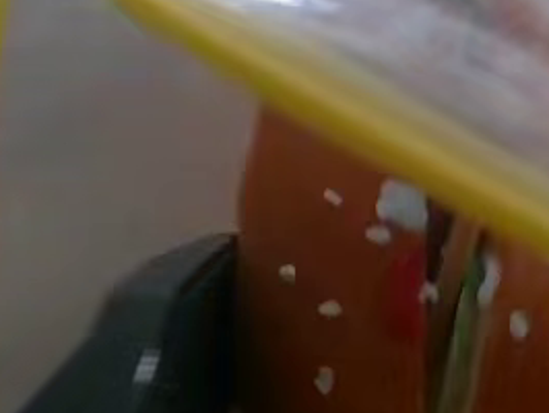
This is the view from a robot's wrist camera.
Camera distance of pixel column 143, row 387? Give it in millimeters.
~67 mm
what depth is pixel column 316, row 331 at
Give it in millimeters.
~81 mm
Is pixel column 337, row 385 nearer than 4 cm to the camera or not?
Nope
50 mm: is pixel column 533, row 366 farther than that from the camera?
Yep
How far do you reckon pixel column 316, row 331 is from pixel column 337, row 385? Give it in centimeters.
~0.6 cm
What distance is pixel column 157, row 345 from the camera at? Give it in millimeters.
~71 mm
